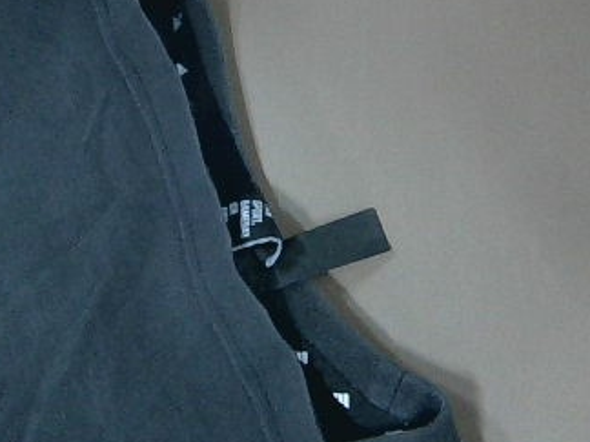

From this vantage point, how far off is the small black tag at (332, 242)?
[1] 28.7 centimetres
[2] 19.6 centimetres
[1] 28.7 centimetres

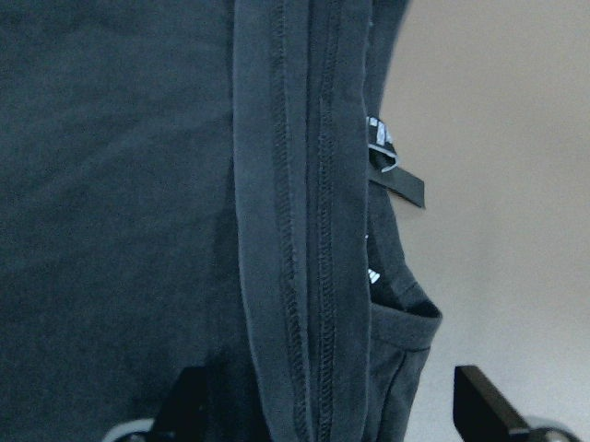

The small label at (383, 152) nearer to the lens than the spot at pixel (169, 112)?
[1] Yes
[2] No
[2] No

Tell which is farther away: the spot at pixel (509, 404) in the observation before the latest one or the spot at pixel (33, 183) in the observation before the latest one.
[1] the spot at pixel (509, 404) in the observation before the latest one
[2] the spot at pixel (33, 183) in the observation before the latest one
[2] the spot at pixel (33, 183) in the observation before the latest one

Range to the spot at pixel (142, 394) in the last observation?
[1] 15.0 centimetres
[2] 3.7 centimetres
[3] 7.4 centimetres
[1] 15.0 centimetres

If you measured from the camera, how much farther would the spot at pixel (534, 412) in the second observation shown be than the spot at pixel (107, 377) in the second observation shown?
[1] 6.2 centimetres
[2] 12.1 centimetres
[1] 6.2 centimetres

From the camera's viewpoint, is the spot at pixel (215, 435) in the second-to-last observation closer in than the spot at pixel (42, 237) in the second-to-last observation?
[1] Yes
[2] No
[1] Yes

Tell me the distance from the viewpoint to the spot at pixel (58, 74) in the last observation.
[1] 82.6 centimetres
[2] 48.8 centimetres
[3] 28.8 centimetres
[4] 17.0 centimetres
[4] 17.0 centimetres

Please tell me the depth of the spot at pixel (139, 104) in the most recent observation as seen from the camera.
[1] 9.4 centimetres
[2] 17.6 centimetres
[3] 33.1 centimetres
[2] 17.6 centimetres

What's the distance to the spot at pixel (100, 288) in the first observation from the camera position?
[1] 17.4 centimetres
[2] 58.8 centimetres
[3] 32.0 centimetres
[3] 32.0 centimetres

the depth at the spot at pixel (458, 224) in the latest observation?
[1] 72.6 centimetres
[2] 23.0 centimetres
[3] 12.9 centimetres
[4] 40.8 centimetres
[2] 23.0 centimetres

